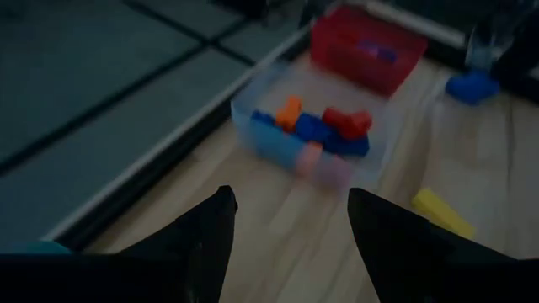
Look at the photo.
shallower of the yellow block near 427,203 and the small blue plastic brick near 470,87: yellow block
